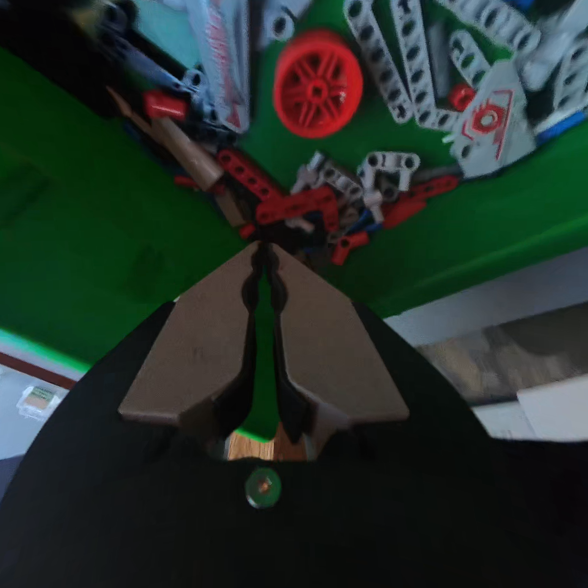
the surface at column 117, row 241 vs the surface at column 527, row 211 nearer: the surface at column 117, row 241
camera depth of the surface at column 313, row 391: 0.07 m
range the green bin at column 20, row 146 to the red wheel hub at column 318, row 83: 0.10 m
the red wheel hub at column 318, row 83 or the surface at column 327, row 536 in front: the surface at column 327, row 536
est. distance the surface at column 18, row 92 to the surface at column 327, row 536: 0.15 m
estimated depth of the green bin at column 20, row 146: 0.09 m
the surface at column 576, row 191 depth estimate: 0.12 m
camera range to the surface at column 18, row 92: 0.09 m
